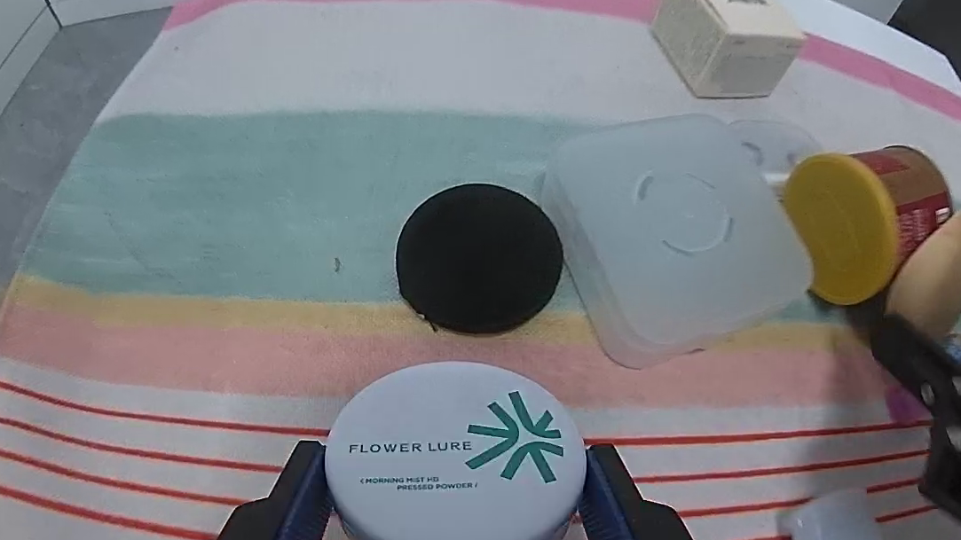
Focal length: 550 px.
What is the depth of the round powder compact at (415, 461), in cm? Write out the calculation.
Physical size ≈ 5.4 cm
Edge pixels: (328, 436), (575, 507)
Size in pixels = √((575 − 328)² + (507 − 436)²) = 257 px
Distance from the camera = focal length × physical size ÷ size in pixels = 550 × 5.4 ÷ 257 = 11.6 cm
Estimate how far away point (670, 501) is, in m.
0.157
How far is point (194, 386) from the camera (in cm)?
16.5
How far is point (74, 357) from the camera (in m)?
0.163
